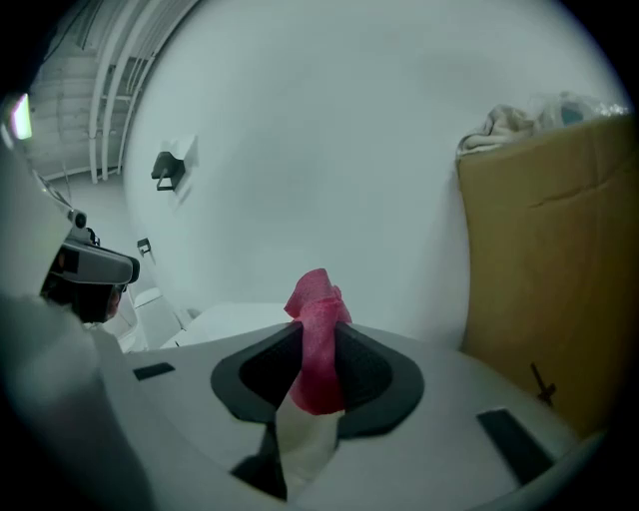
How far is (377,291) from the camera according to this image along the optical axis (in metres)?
0.322

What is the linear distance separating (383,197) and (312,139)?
18.1 cm

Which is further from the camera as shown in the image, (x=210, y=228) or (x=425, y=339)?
(x=210, y=228)

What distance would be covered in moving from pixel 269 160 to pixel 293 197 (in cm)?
10.7

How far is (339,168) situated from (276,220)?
185mm

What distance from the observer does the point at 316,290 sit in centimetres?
11.0

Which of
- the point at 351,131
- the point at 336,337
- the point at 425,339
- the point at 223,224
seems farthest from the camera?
the point at 223,224

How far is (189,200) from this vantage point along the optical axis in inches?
17.74

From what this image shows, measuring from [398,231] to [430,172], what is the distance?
12.0cm

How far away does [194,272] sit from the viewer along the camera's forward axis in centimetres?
61.0

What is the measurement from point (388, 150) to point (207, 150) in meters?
0.507

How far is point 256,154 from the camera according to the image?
0.307 meters

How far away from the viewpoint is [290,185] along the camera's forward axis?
12.11 inches

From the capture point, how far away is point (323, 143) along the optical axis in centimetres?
25.5

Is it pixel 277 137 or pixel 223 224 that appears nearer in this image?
pixel 277 137

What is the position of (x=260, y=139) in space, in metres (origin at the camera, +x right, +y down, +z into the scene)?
(-0.141, -0.265, 0.291)

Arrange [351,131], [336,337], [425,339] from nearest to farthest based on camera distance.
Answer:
[336,337]
[351,131]
[425,339]

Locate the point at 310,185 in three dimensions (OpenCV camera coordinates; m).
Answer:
(-0.022, -0.138, 0.294)

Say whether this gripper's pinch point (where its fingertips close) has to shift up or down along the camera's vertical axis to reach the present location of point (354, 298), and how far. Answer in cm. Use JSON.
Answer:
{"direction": "down", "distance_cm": 5.8}

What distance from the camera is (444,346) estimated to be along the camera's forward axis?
300 millimetres

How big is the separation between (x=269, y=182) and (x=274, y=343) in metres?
0.341

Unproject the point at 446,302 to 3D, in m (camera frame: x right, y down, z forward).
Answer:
(0.276, 0.110, 0.268)

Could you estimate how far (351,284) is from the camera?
1.115 ft

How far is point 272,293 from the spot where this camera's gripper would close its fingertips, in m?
0.370

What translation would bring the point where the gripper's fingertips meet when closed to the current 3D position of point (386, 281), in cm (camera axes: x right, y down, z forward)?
(14.8, 1.0, 20.0)

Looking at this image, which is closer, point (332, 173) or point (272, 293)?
point (332, 173)

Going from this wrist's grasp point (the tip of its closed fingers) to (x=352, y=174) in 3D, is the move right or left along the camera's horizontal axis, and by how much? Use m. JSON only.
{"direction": "right", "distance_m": 0.067}
